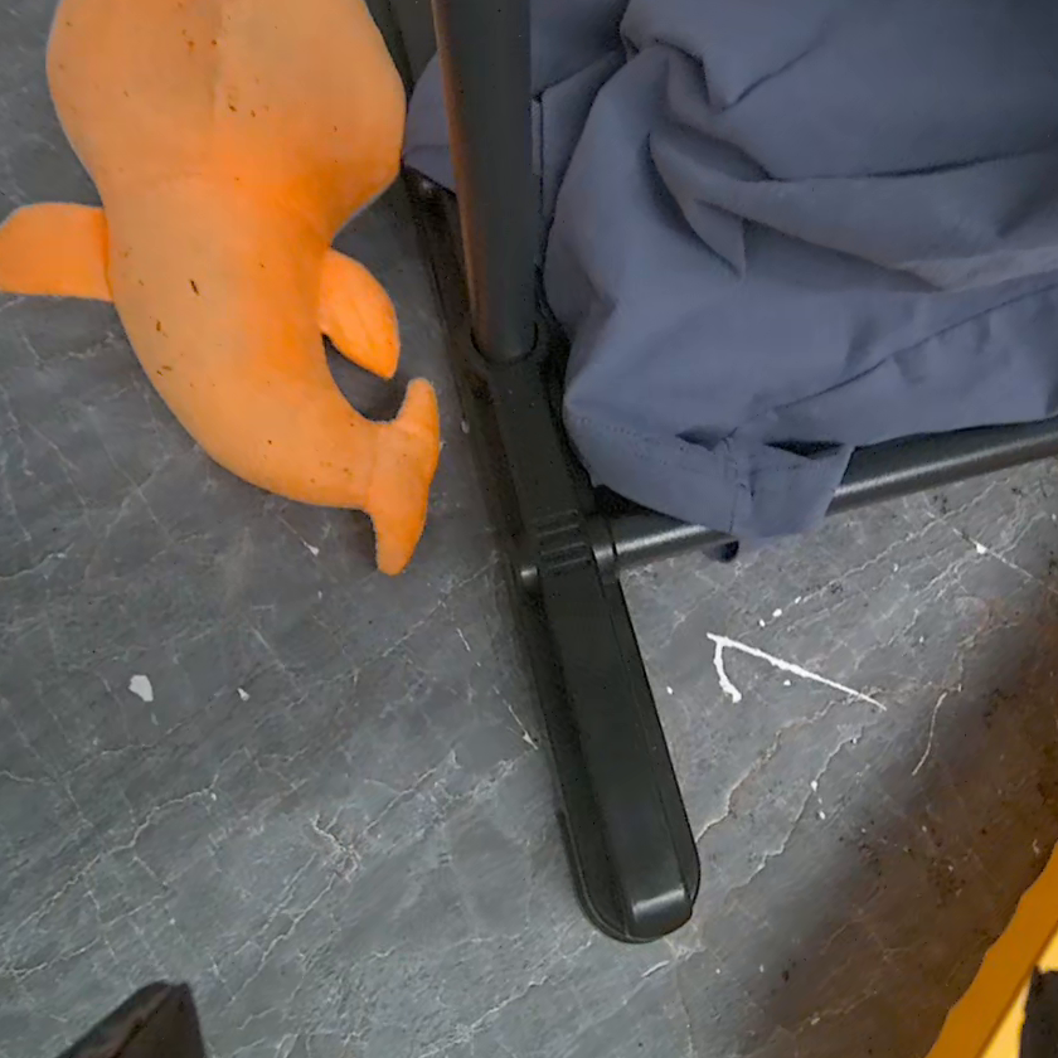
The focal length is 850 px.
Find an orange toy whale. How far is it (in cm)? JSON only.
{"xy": [219, 63], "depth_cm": 27.0}
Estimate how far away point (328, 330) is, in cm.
31.2
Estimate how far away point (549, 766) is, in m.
0.291
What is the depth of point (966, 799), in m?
0.303
